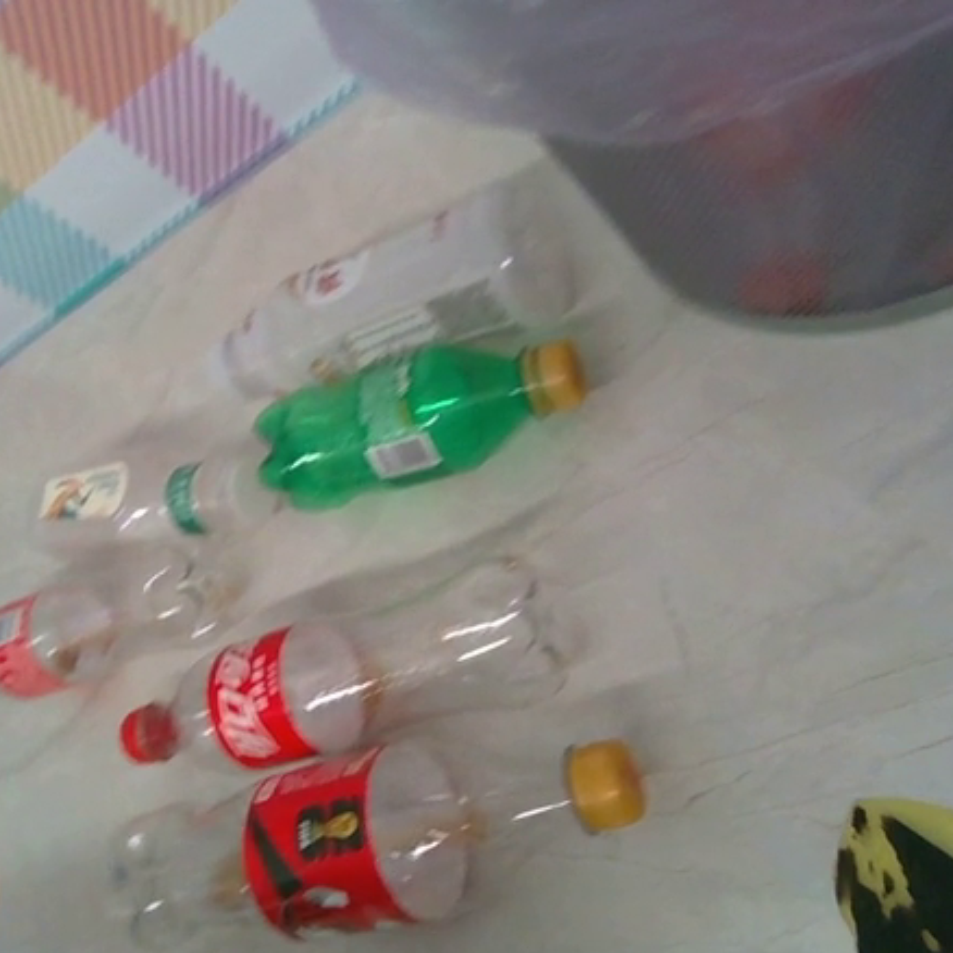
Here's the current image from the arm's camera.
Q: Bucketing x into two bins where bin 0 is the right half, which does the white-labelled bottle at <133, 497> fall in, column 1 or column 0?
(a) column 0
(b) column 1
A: (b) column 1
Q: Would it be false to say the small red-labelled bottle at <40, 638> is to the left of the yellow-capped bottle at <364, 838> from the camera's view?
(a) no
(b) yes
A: (a) no
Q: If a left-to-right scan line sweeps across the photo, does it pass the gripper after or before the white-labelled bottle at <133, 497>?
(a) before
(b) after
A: (b) after
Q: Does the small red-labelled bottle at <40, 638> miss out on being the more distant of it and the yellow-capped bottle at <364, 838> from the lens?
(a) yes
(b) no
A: (b) no
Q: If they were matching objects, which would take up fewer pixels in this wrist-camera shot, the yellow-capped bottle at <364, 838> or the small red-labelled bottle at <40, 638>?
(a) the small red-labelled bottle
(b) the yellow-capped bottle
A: (a) the small red-labelled bottle
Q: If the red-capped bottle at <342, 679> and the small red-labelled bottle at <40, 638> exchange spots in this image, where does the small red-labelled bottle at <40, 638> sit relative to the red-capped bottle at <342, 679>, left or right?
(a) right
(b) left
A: (a) right
